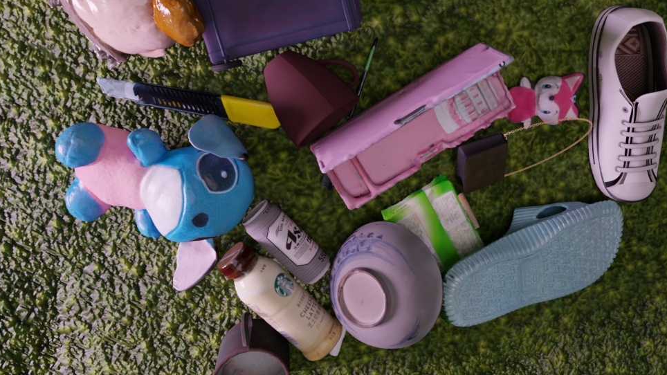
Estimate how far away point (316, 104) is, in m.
0.66
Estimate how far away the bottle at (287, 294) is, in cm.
73.1
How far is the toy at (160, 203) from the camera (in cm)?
67.4
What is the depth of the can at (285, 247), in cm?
73.3
